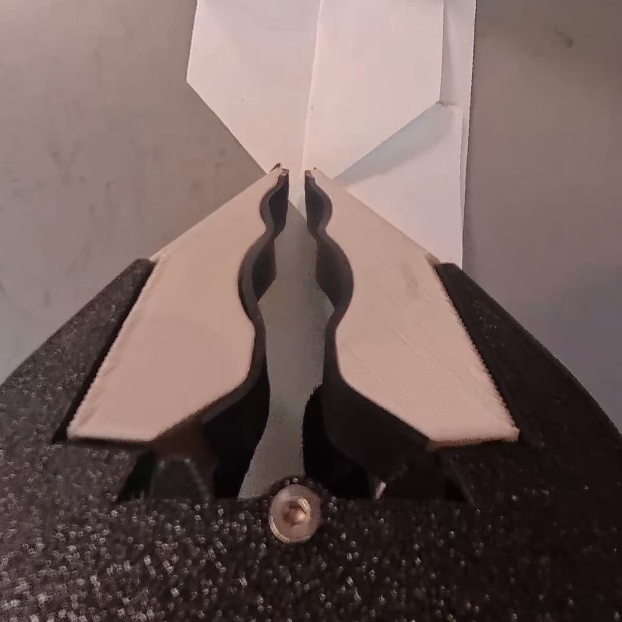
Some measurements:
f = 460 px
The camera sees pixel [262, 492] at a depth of 6.6 inches.
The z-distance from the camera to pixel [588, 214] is 7.1 inches.
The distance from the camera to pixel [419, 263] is 3.8 inches.
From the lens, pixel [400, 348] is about 3.2 inches away.
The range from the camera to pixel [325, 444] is 6.7 inches.
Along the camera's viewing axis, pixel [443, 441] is 2.7 inches out.
